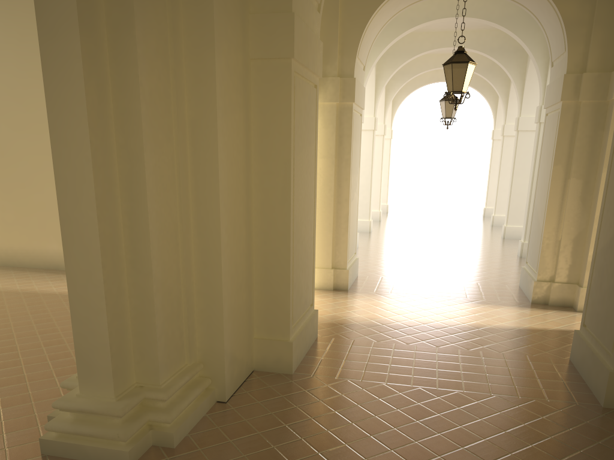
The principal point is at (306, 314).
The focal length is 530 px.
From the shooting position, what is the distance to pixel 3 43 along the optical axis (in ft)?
36.0

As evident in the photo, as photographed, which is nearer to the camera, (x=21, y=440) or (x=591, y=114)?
(x=21, y=440)

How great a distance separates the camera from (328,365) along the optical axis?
6.78 m

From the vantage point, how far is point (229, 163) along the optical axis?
17.2ft

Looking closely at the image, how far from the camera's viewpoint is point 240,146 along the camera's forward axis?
18.1ft

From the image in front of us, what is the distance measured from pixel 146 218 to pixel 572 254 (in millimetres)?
7961

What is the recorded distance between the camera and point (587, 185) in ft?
30.0

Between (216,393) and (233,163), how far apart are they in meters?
2.43

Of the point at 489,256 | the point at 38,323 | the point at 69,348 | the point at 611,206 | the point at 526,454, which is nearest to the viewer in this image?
the point at 526,454

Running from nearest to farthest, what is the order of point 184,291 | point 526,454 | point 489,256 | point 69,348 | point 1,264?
point 526,454 < point 184,291 < point 69,348 < point 1,264 < point 489,256

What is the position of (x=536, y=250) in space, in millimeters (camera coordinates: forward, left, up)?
(10051, -4402, 1208)

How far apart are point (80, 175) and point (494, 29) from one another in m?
16.7

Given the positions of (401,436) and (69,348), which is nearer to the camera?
(401,436)

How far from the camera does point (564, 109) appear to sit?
900 centimetres

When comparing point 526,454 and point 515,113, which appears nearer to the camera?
point 526,454

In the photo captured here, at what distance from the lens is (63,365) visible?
664 centimetres

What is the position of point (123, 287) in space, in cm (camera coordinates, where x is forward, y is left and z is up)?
(464, 162, 23)

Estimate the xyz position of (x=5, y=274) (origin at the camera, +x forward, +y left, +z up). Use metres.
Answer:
(11.66, 6.69, 0.88)

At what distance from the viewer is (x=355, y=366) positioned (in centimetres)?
677

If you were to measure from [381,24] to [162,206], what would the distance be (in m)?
7.66

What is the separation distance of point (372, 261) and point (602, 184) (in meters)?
6.00

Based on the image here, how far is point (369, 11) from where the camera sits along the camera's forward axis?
9.26 m

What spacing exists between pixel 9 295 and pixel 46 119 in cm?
403
